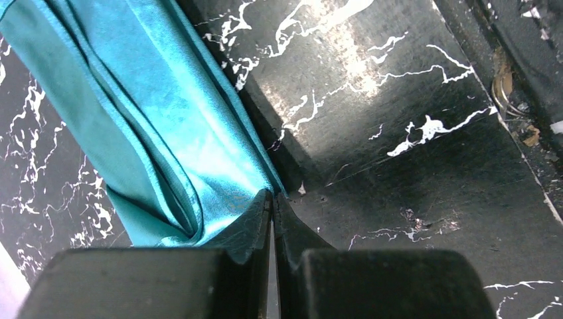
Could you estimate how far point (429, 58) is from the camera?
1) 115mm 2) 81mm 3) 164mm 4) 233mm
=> 1
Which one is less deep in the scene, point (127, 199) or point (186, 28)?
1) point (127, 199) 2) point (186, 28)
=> 2
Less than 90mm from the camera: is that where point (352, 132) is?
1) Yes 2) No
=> 2
